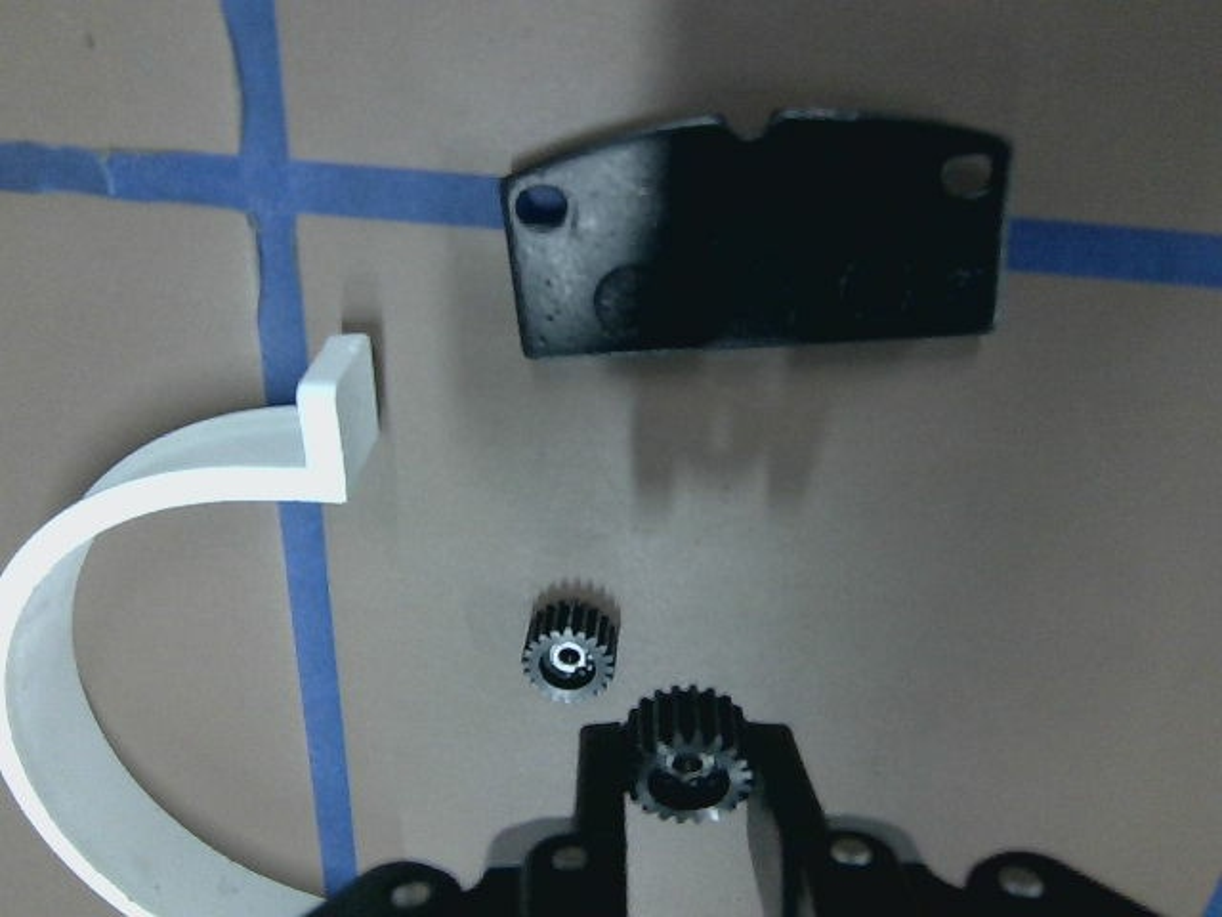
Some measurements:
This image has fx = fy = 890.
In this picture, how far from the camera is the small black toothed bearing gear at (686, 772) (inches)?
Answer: About 6 in.
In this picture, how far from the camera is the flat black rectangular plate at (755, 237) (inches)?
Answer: About 6 in.
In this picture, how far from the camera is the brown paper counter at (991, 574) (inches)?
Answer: About 8 in.
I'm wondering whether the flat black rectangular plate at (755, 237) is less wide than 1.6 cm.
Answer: No.
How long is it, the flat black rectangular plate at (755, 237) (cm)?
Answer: About 9 cm.
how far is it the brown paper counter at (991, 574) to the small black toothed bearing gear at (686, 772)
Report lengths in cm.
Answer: About 9 cm.
